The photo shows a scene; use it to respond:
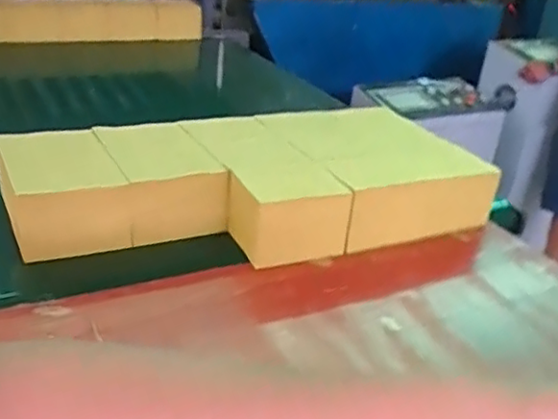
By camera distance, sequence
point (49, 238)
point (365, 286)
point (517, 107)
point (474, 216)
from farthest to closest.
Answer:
point (517, 107), point (474, 216), point (365, 286), point (49, 238)

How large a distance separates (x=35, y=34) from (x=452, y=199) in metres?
1.360

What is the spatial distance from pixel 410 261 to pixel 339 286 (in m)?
0.166

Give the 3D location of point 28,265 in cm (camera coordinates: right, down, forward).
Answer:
(-36.4, 8.2, 93.7)

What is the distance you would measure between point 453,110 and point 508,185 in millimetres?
375

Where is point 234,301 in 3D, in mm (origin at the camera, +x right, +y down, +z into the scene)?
(-63, 131, 926)

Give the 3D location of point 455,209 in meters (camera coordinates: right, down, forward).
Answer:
(0.300, -0.001, 1.103)

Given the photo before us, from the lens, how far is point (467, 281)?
1018 mm

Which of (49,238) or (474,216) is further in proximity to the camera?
(474,216)

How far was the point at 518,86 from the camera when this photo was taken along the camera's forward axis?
2.451 m

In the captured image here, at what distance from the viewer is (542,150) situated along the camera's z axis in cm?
241.9

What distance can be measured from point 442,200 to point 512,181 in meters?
1.554

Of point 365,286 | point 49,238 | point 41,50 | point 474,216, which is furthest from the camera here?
point 41,50

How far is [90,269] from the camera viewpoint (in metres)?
0.963

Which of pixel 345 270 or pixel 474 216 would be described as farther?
pixel 474 216

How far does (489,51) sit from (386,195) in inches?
65.64

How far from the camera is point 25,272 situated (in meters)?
0.941

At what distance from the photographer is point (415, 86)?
2335 millimetres

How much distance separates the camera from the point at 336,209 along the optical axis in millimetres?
1007

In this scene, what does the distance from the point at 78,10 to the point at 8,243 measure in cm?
112.3

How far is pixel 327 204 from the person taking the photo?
3.287ft

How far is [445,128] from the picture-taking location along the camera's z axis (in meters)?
2.362

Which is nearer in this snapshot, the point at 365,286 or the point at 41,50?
the point at 365,286
